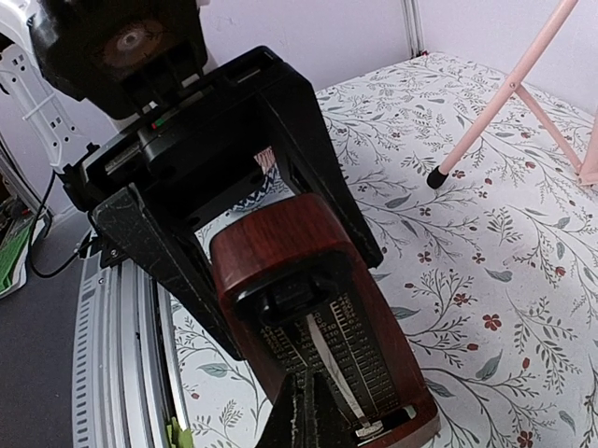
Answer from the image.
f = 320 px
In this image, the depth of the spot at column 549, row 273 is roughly 0.23 m.
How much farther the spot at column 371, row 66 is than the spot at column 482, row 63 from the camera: 0.17 m.
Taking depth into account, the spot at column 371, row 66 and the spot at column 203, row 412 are 0.79 m apart.
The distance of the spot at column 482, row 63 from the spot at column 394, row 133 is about 0.36 m.
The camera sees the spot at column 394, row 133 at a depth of 0.45 m.
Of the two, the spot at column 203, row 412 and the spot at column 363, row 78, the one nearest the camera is the spot at column 203, row 412.
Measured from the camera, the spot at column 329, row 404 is 0.07 m away.
